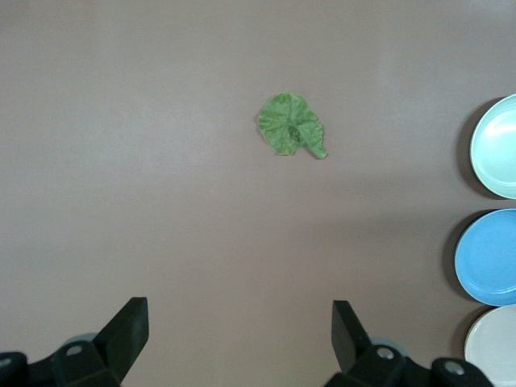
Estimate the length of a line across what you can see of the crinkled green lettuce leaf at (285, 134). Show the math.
True span: about 10.1 cm
Opposite edges: (269, 144), (316, 117)
Apparent span = sqrt((316 - 269)^2 + (144 - 117)^2) = 54 px
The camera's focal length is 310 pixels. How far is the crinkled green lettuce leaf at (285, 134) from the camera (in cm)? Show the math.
Depth = focal length * true span / apparent span = 310 * 10.1 / 54 = 58.0 cm
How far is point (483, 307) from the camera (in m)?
0.63
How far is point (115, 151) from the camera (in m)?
0.61
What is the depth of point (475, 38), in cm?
57.4
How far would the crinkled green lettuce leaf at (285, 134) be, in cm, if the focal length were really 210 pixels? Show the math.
Depth = focal length * true span / apparent span = 210 * 10.1 / 54 = 39.3 cm
